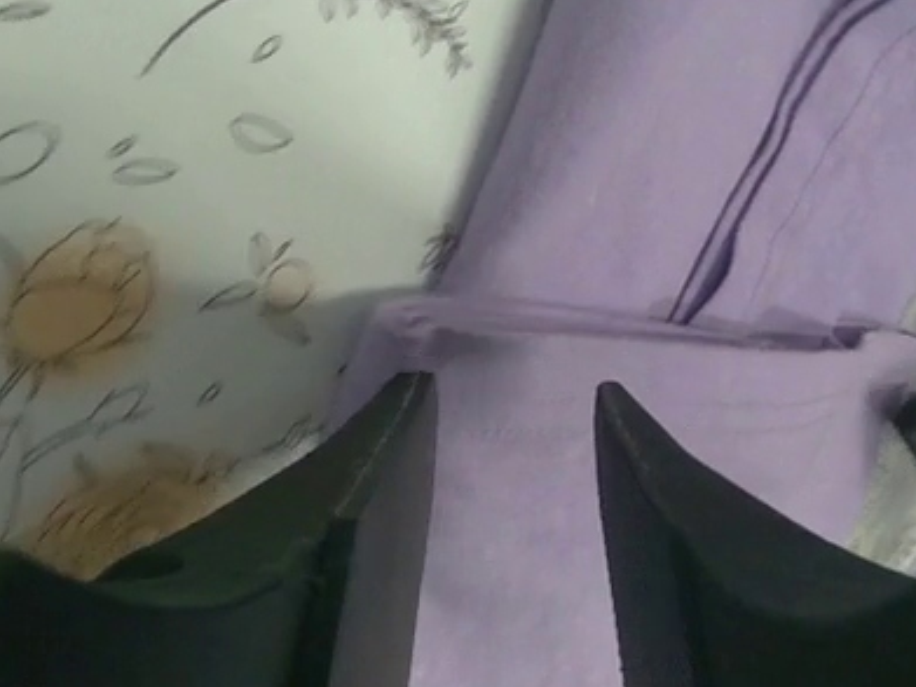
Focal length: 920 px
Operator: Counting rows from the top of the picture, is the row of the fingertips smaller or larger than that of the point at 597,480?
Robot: smaller
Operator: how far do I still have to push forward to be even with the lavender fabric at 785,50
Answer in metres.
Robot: around 0.083 metres
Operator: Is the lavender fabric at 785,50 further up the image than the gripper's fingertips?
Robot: yes
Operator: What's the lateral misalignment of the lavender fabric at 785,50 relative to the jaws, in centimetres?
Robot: 5.9 centimetres to the right
